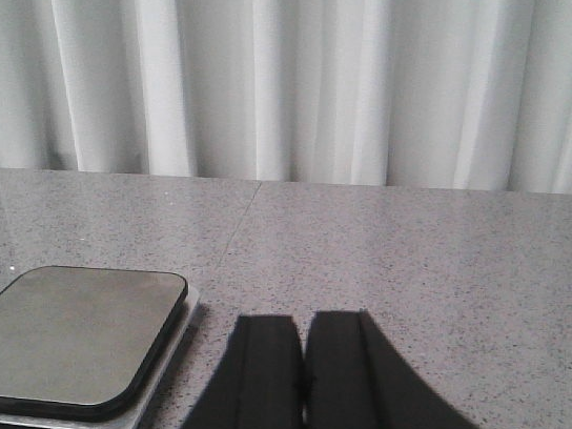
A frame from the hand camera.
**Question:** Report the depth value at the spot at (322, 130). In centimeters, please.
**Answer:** roughly 70.8 centimeters

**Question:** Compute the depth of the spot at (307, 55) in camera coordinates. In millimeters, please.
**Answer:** roughly 663 millimeters

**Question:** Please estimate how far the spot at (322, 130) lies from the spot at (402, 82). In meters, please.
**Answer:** roughly 0.122 meters

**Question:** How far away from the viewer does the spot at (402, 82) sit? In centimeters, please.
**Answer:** roughly 67.5 centimeters

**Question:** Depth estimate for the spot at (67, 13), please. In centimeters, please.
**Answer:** roughly 65.5 centimeters

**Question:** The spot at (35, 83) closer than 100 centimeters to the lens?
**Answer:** yes

